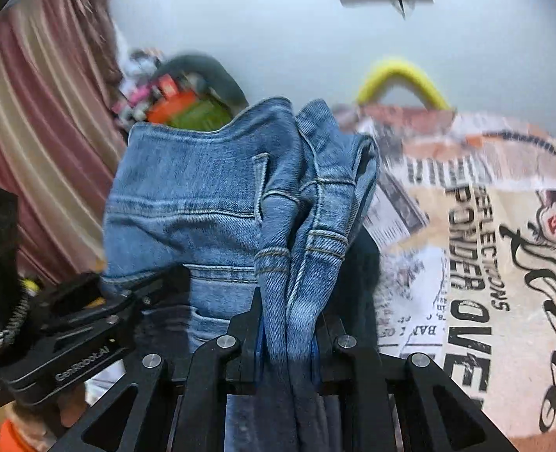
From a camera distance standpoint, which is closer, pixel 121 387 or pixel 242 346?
pixel 121 387

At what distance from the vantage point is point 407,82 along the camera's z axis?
2.921ft

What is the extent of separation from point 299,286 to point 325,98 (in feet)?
4.329

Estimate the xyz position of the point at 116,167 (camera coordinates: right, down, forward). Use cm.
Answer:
(-105.3, -39.4, 128.7)

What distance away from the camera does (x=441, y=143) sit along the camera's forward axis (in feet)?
1.024

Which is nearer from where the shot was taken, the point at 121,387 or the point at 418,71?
the point at 121,387

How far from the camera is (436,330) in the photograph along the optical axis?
0.438 ft

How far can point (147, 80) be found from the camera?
46.60 inches

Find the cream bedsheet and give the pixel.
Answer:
[484, 252]

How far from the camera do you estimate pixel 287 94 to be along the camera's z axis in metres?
1.239

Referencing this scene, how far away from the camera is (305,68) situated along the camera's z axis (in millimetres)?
1072

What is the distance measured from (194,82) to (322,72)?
703 millimetres

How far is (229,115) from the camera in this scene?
138.5 centimetres

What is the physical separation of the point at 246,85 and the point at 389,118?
1181 millimetres

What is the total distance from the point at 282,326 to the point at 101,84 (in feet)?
6.238

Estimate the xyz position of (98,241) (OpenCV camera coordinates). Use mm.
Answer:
(-1090, 76, 1170)

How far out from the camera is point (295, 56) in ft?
3.407

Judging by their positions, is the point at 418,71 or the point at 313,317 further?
the point at 418,71
